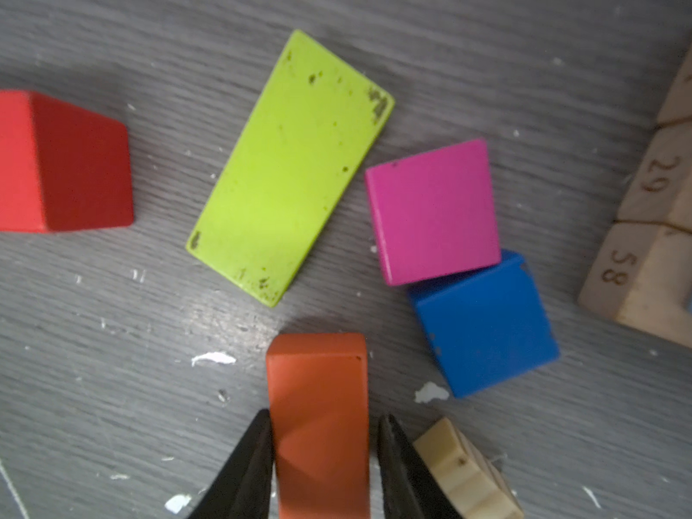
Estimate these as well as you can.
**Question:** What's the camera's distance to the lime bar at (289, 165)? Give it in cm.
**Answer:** About 8 centimeters

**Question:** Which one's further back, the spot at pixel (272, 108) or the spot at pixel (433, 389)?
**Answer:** The spot at pixel (433, 389)

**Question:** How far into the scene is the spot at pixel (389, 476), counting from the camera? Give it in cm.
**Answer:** About 7 centimeters

